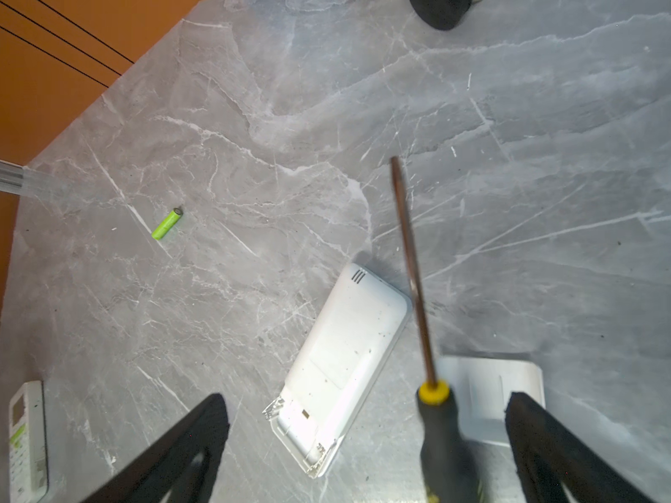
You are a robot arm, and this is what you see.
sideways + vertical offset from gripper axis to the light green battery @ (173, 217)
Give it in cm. 20.7cm to the left and 2.7cm down
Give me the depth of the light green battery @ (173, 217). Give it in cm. 31.3cm
